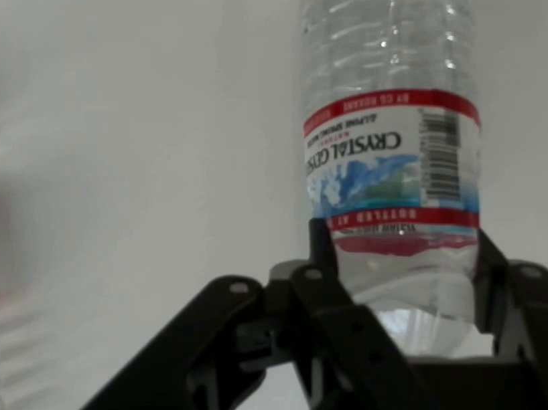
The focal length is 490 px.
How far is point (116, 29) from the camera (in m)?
0.215
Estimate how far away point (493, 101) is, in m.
0.228
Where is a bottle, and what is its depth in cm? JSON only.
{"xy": [391, 126], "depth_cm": 16.1}
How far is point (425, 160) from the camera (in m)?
0.158
